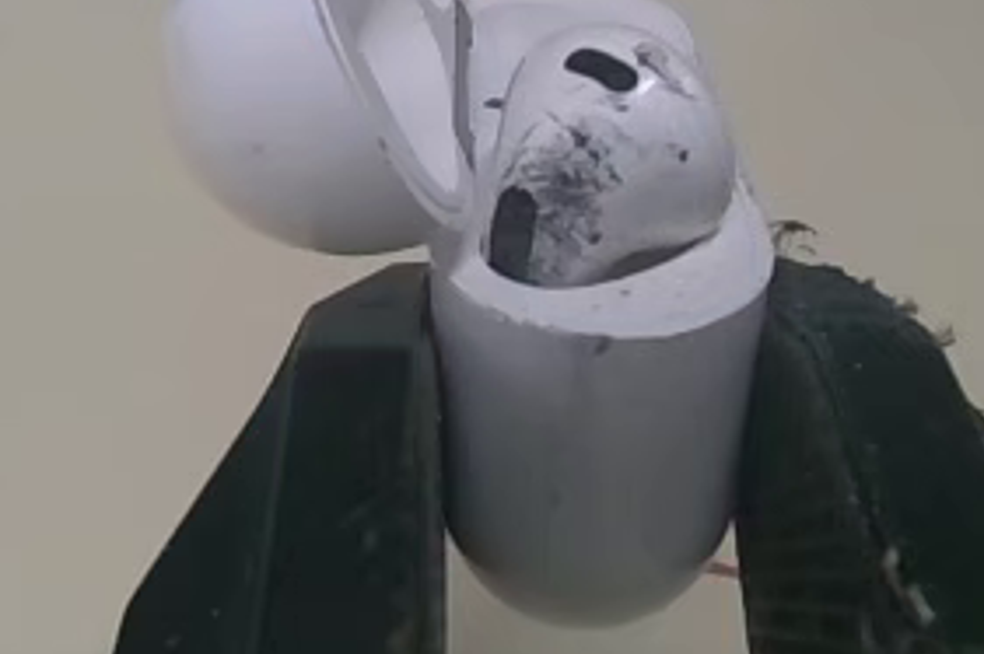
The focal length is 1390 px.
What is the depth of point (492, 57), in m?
0.085
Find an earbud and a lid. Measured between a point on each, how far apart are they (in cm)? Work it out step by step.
Earbud: pixel (604, 176), depth ≈ 7.6 cm
Lid: pixel (404, 19), depth ≈ 8.7 cm
Offset across the image ≈ 1.5 cm
Depth offset = 8.7 − 7.6 = 1.1 cm
Straight-line distance = √(offset across the image² + depth offset²) = √(1.5² + 1.1²) = 1.9 cm
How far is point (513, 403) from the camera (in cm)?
7.7
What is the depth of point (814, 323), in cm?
7.6
